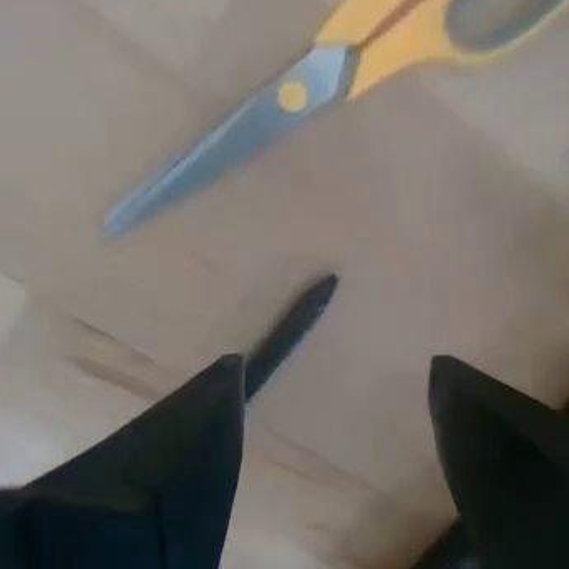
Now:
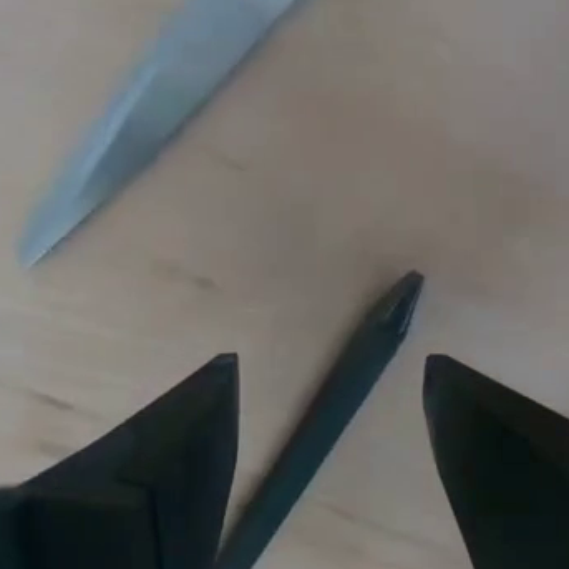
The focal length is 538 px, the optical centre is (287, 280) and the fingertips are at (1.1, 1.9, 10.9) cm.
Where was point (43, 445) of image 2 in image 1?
[76, 358]
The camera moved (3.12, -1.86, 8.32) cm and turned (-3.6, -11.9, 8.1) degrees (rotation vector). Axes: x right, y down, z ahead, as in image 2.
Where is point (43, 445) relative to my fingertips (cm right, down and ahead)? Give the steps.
Same point in image 1: (76, 358)
Lens distortion: small
With the camera's turn undone = (76, 358) rotated by (3.6, 11.9, -8.1) degrees = (207, 340)
Parallax in x = 207 − 43 = 164 px
Pixels from centre = 207 − 287 = -80 px
Depth = (focal length × move right − pixels from centre × move ahead) / parallax = (538 × 3.12 − (-80) × 8.32) / 164 = (1678.56 − (-665.6)) / 164 = 2344.16 / 164 = 14.3 cm
Right of the camera = (x − centre x) × depth / focal length = (43 − 287) × 14.3 / 538 = -6.5 cm
Down from the camera = (y − centre y) × depth / focal length = (445 − 280) × 14.3 / 538 = 4.4 cm
Offset = (right, down, depth) − fingertips = (-6.5, 4.4, 14.3) − (1.1, 1.9, 10.9) = (-7.6, 2.5, 3.4) cm
Between the fingers? no
